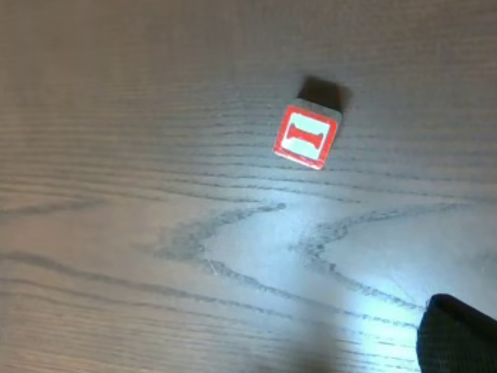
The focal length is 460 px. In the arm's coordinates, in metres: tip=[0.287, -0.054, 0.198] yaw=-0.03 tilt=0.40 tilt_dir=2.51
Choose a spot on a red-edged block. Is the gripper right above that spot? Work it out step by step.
Red-edged block: pixel (308, 130)
Going straight down, the gripper lands at: (307, 146)
Error right in the image: about 0.000 m
Error up in the image: about 0.009 m
Image right, in the arm's axes = (cos(yaw), sin(yaw)) = (cos(-0.03), sin(-0.03)) = (1.000, -0.030)
Image up, in the arm's axes = (-sin(yaw), cos(yaw)) = (0.030, 1.000)
Move = error right * image right + error up * image up = 0.000 * (1.000, -0.030) + 0.009 * (0.030, 1.000) = (0.000, 0.009) m
Target = tip + move = (0.287, -0.054) + (0.000, 0.009) = (0.287, -0.045) m
Distance to move = sqrt(0.000^2 + 0.009^2) = 0.009 m
Lined up (within 0.02 m)? 0.009 < 0.02, so yes
